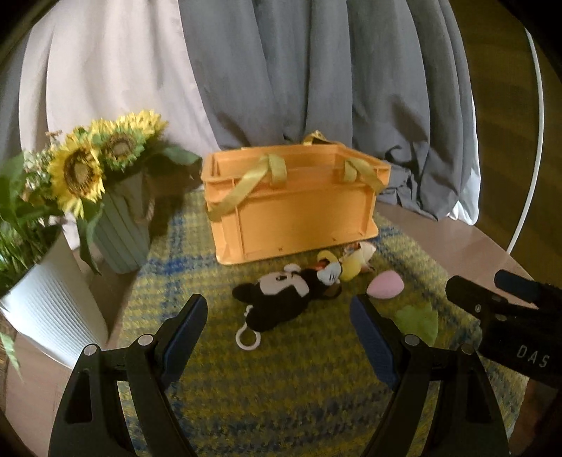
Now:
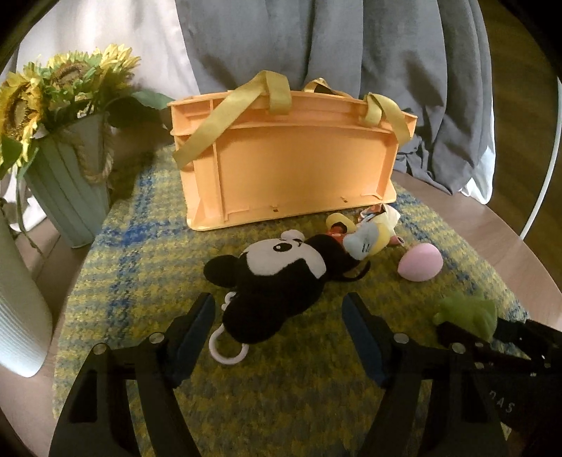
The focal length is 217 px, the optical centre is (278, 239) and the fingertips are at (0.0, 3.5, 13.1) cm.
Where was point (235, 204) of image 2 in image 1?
[251, 246]
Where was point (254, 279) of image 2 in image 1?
[264, 297]
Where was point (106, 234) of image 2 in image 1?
[151, 264]
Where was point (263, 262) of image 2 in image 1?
[269, 287]
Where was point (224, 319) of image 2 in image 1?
[246, 322]
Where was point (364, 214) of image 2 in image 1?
[347, 250]
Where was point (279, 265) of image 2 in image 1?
[279, 288]
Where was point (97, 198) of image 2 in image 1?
[142, 235]
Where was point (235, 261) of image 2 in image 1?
[252, 286]
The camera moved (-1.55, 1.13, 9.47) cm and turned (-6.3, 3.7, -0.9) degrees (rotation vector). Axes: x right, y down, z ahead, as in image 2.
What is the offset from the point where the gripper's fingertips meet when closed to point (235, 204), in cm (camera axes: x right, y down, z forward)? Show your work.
Same point in image 1: (251, 246)
Lens distortion: small
Without the rotation = (251, 246) rotated by (6.3, -3.7, 0.9) degrees = (237, 222)
Shift in y = 222 − 204 = 18 px
Pixels from centre = 222 − 239 = -17 px
Depth = (focal length × move down − pixels from centre × move ahead) ÷ shift = (217 × 1.13 − (-17) × 9.47) ÷ 18 = (245.21 − (-160.99)) ÷ 18 = 406.2 ÷ 18 = 22.6 cm
Right of the camera ≈ -4.7 cm
Down from the camera ≈ -3.7 cm
From the fingertips = (right, down, depth) − fingertips = (-4.7, -3.7, 22.6) − (0.0, 3.5, 13.1) = (-4.7, -7.2, 9.5) cm
Would closing now pinch that exact spot? no
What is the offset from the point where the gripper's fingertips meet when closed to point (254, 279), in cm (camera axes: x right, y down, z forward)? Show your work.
Same point in image 1: (264, 297)
Lens distortion: small
Without the rotation = (264, 297) rotated by (6.3, -3.7, 0.9) degrees = (250, 272)
Shift in y = 272 − 279 = -7 px, too small to triangulate
Estimated depth ≈ 13.0 cm
Right of the camera = (x − centre x) × depth ÷ focal length = (254 − 278) × 13.0 ÷ 217 = -1.4 cm
Down from the camera = (y − centre y) × depth ÷ focal length = (279 − 239) × 13.0 ÷ 217 = 2.4 cm
From the fingertips = (right, down, depth) − fingertips = (-1.4, 2.4, 13.0) − (0.0, 3.5, 13.1) = (-1.4, -1.1, -0.1) cm
Would closing now pinch that exact spot? yes
